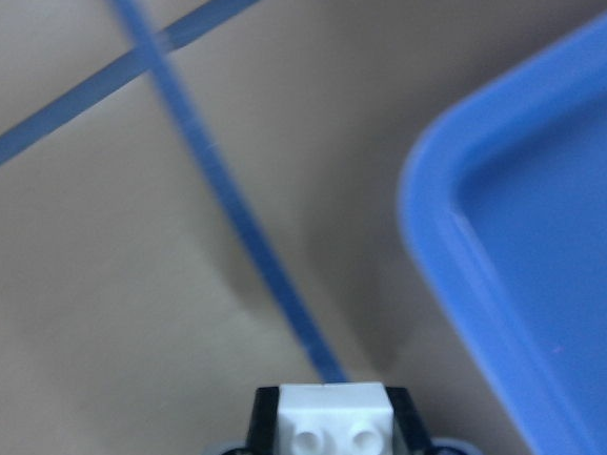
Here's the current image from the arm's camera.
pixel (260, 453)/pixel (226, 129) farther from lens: pixel (226, 129)
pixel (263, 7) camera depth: 194 mm
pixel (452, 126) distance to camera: 191 mm
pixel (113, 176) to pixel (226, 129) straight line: 53 mm
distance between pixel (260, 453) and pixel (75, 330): 135 mm
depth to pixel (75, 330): 214 mm
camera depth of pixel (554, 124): 192 mm
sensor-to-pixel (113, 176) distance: 206 mm
